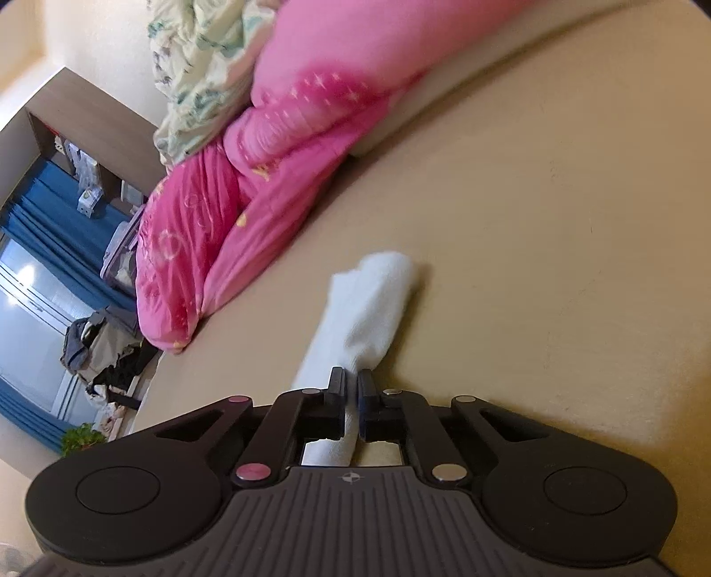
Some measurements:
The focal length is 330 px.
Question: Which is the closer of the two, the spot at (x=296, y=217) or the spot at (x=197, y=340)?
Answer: The spot at (x=296, y=217)

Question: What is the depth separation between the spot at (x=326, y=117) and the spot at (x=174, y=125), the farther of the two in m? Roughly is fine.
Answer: 0.22 m

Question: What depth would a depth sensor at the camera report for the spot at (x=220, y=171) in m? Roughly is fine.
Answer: 0.68 m

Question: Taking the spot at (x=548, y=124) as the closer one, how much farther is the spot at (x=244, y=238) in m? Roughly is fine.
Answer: 0.39 m

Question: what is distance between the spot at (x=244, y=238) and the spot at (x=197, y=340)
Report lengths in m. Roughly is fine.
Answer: 0.37 m

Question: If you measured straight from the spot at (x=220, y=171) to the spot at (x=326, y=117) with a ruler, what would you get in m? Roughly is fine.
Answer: 0.39 m

